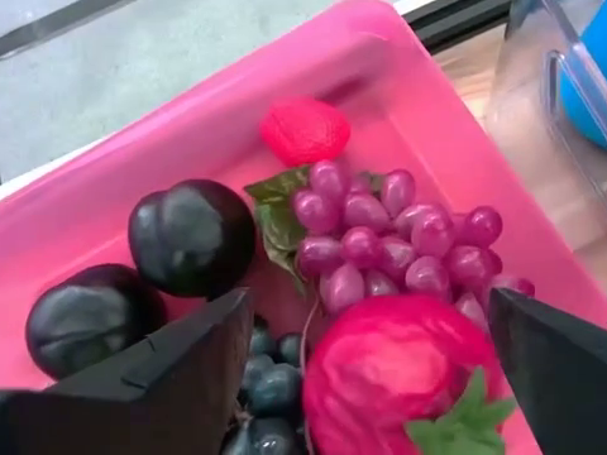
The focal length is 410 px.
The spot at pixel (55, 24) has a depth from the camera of 55 inches.
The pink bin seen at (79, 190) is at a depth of 8 inches.
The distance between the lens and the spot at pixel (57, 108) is 52 inches.
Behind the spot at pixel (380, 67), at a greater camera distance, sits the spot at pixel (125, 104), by 42 inches.
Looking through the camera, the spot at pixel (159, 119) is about 7 inches away.
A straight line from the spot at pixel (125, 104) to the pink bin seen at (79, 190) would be 48 inches long.
